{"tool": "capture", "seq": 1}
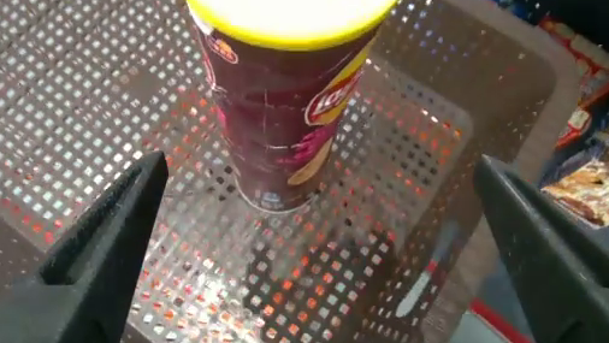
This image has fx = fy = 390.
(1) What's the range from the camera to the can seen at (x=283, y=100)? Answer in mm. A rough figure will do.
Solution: 152
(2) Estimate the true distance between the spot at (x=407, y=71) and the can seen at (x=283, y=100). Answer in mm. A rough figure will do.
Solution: 236
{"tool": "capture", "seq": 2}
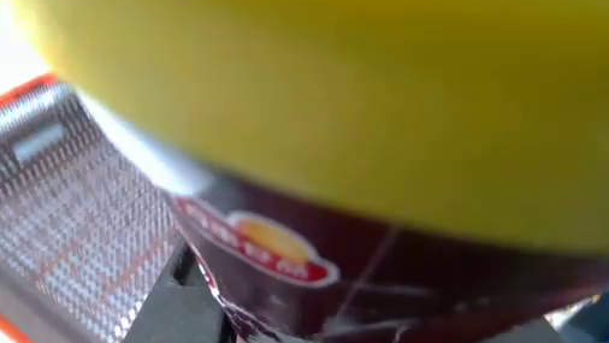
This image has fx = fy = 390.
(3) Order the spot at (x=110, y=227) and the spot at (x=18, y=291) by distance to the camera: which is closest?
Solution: spot at (x=18, y=291)
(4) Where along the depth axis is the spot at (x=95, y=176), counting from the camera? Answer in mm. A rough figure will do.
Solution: 560
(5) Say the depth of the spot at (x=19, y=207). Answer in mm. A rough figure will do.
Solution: 521
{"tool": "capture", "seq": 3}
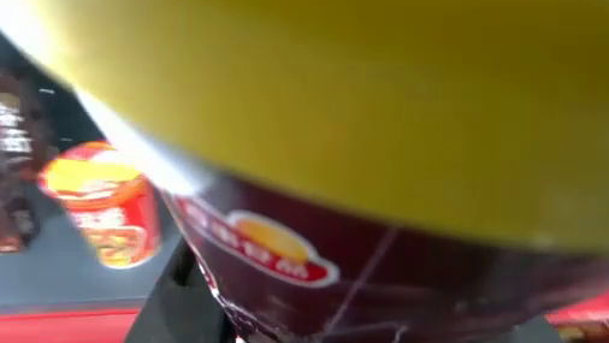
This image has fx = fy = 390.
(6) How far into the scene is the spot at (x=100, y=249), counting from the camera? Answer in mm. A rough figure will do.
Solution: 365
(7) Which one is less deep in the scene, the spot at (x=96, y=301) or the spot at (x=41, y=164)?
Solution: spot at (x=96, y=301)
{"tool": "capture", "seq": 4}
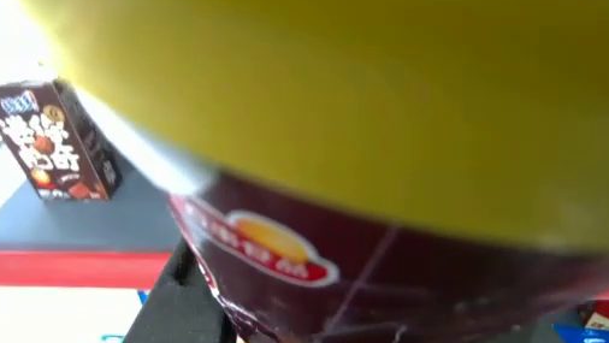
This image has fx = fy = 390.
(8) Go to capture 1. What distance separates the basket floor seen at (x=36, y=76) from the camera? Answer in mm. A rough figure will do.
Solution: 348
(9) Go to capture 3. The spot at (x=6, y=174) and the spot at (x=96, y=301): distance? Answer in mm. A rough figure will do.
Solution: 156
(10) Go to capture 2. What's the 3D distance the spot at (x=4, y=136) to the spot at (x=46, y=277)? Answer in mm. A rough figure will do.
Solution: 206
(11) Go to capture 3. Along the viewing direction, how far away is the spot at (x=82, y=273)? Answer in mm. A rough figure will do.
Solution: 377
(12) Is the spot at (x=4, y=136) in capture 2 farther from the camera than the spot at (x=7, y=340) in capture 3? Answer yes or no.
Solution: yes
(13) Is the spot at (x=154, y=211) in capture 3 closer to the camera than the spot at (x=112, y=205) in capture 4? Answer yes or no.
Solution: yes
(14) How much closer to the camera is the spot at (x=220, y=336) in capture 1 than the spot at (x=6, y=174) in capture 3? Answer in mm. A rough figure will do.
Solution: 85
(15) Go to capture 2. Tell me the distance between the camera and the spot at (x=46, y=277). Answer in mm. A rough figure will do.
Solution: 461
